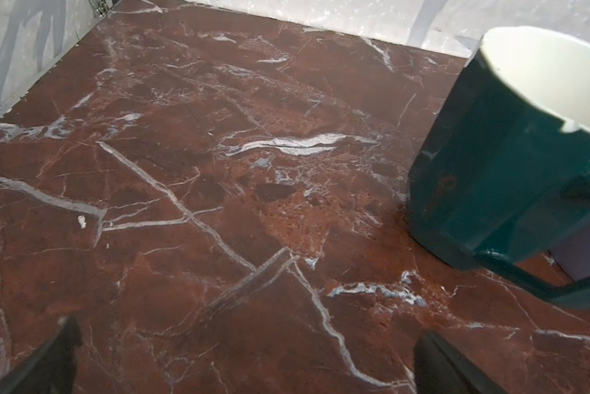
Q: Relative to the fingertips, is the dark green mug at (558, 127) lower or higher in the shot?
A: Higher
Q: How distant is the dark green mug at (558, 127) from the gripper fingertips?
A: Around 0.13 m
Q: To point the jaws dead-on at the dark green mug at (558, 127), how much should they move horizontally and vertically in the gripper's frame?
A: Right 0.11 m, up 0.04 m
